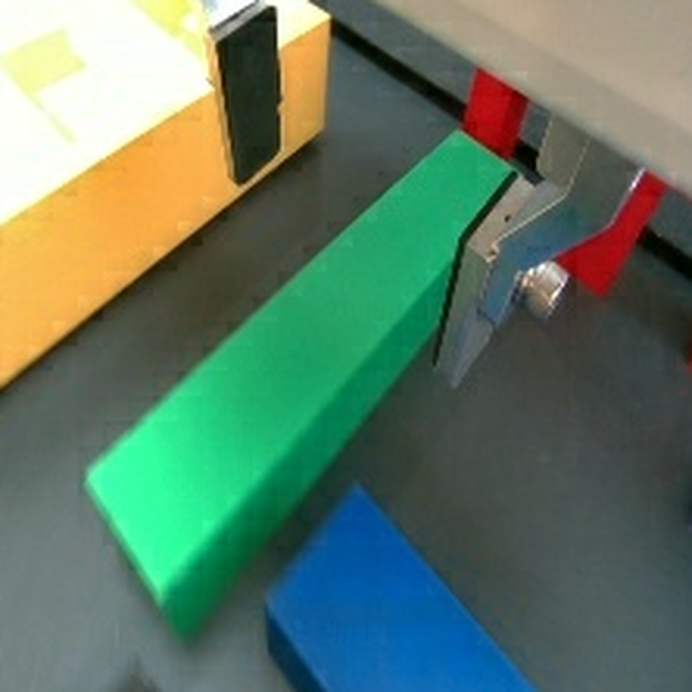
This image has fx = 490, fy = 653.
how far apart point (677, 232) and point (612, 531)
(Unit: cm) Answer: 14.4 centimetres
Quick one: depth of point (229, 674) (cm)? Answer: 14.8 centimetres
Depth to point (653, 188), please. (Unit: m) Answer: 0.210 metres
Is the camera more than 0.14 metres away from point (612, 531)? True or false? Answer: true
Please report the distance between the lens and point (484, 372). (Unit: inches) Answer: 8.5 inches
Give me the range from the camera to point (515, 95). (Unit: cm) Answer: 23.7 centimetres
